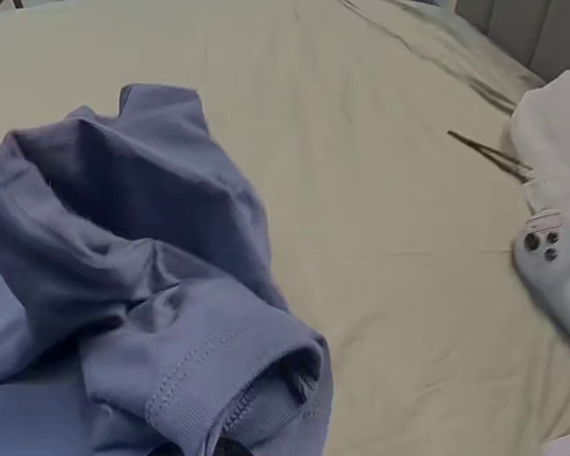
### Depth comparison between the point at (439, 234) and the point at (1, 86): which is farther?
The point at (1, 86).

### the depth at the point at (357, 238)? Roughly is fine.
Around 12 inches.

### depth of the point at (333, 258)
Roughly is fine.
Around 12 inches.

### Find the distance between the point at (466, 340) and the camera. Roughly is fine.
Around 10 inches.

